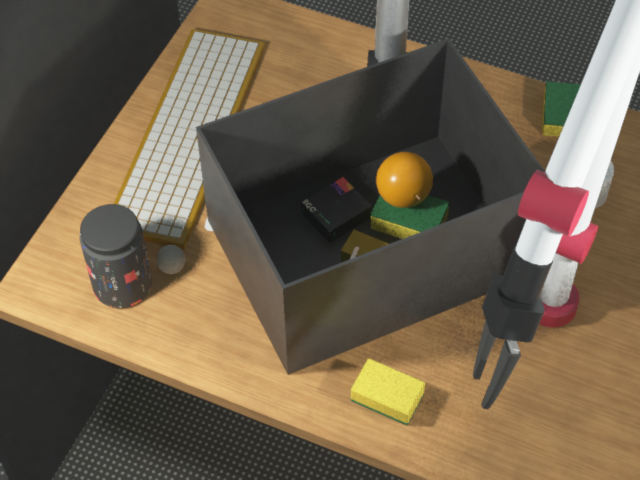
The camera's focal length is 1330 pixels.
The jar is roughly 0.08 m across.
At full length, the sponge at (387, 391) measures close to 0.09 m.
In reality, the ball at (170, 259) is 0.04 m wide.
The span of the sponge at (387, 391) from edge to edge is 0.06 m.
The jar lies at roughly 1.84 m from the camera.
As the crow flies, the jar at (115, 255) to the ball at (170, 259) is 0.13 m.
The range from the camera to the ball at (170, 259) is 1.95 m.
